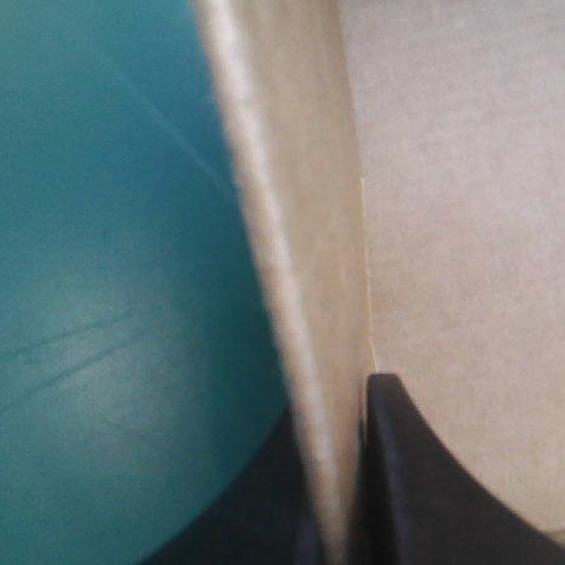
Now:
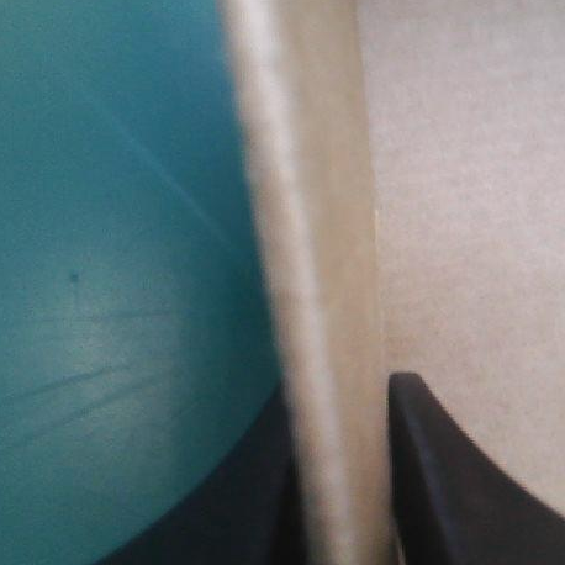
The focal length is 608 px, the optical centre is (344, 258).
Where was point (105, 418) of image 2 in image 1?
[138, 358]
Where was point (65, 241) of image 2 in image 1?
[105, 201]
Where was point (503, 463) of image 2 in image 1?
[484, 390]
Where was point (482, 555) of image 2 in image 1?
on the gripper
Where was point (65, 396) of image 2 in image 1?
[104, 338]
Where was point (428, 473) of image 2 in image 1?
on the gripper
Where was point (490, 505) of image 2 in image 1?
on the gripper
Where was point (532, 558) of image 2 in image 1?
on the gripper
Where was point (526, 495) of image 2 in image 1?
on the gripper
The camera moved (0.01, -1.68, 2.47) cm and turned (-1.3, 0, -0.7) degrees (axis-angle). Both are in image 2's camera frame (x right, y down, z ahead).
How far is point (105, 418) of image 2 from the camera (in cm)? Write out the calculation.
In image 1: (138, 358)
Lens distortion: small
Without the rotation = (138, 358) rotated by (1.3, 0, 0.7) degrees = (138, 341)
Shift in y = 341 - 418 = -77 px
Pixels from centre = 341 - 258 = 83 px
Depth = (focal length · move down - pixels from centre · move ahead) / shift = (608 · (-1.68) - 83 · 2.47) / (-77) = (-1021.44 - 205.01) / (-77) = -1226.45 / (-77) = 15.9 cm
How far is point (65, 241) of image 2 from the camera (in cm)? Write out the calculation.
In image 1: (105, 201)
Lens distortion: small
Without the rotation = (105, 201) rotated by (1.3, 0, 0.7) degrees = (105, 184)
Shift in y = 184 - 241 = -57 px
Pixels from centre = 184 - 258 = -74 px
Depth = (focal length · move down - pixels from centre · move ahead) / shift = (608 · (-1.68) - (-74) · 2.47) / (-57) = (-1021.44 - (-182.78)) / (-57) = -838.66 / (-57) = 14.7 cm
